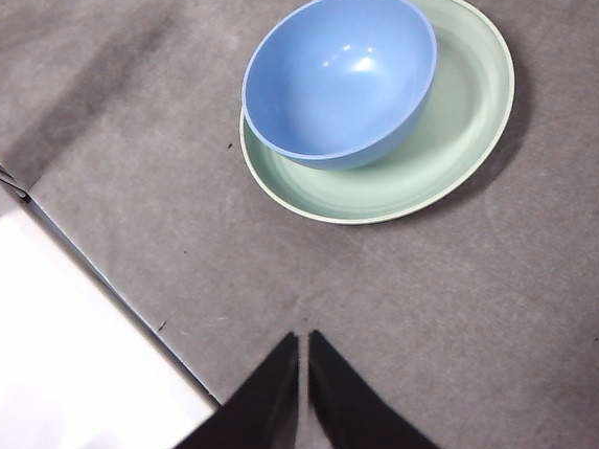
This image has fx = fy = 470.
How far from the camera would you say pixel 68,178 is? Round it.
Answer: 0.45 meters
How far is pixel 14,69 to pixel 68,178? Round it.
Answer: 0.20 meters
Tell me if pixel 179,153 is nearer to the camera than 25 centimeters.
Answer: No
